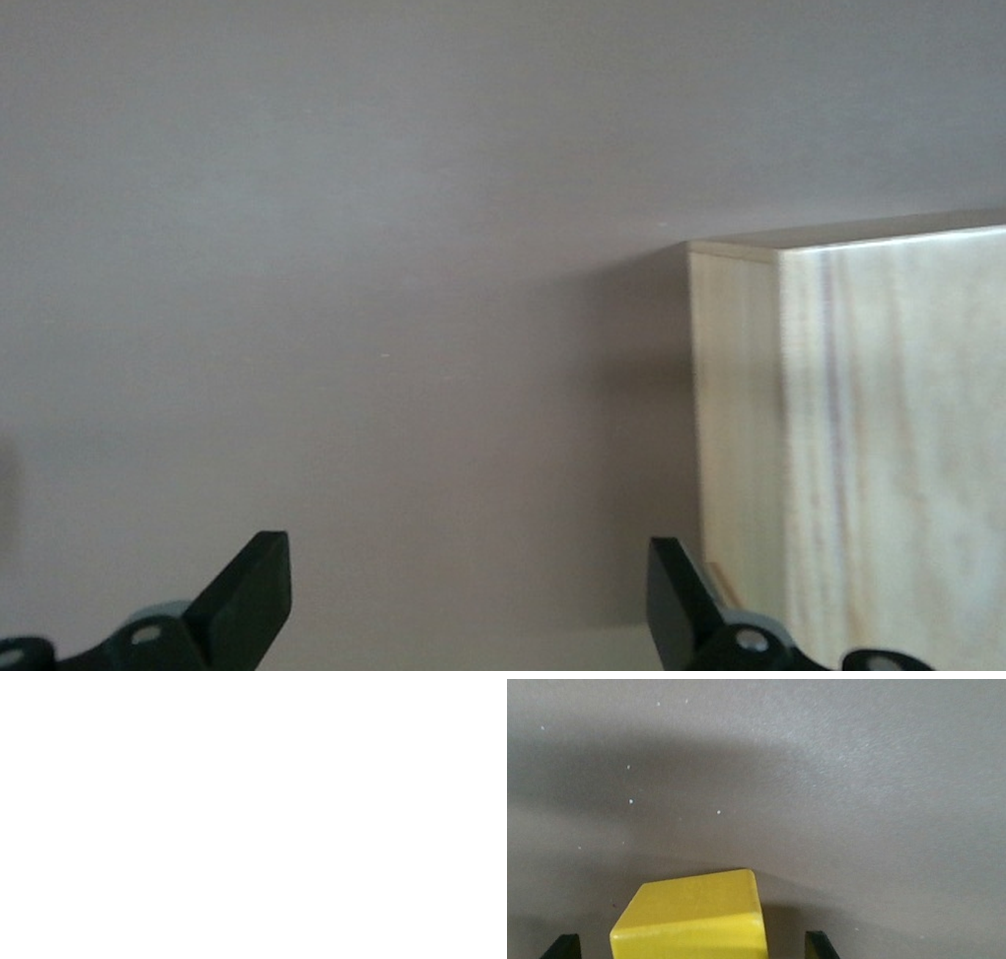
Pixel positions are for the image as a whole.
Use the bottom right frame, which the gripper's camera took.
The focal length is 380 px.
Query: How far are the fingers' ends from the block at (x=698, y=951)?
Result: 44 millimetres
